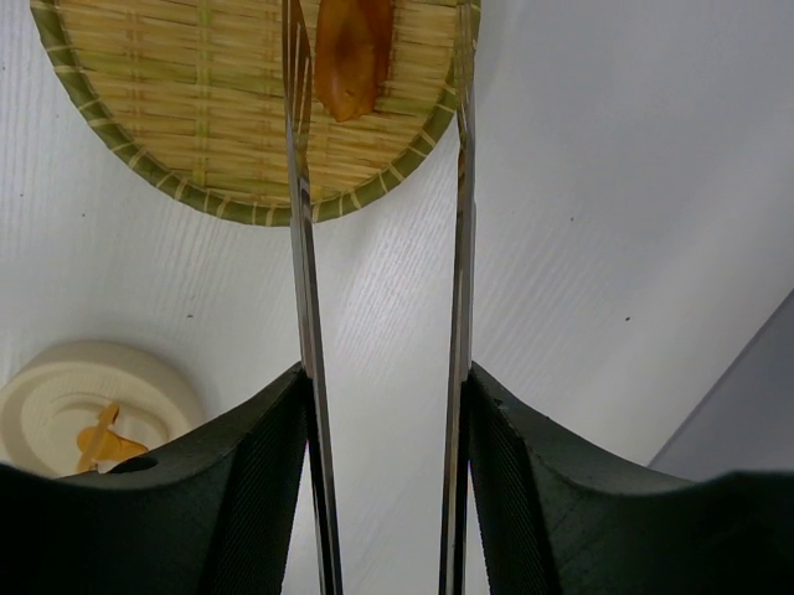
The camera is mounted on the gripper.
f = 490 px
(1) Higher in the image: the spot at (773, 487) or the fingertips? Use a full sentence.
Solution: The fingertips are higher in the image.
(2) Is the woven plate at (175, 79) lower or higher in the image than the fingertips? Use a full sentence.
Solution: The woven plate at (175, 79) is higher in the image.
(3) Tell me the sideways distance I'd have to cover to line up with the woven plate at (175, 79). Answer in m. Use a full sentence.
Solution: The horizontal offset in the image from the tool tip to the woven plate at (175, 79) is 0.09 meters to the left.
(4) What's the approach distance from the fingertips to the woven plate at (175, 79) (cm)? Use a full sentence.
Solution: Measured along the approach axis, the fingertips are short of the woven plate at (175, 79) by 13 centimeters.
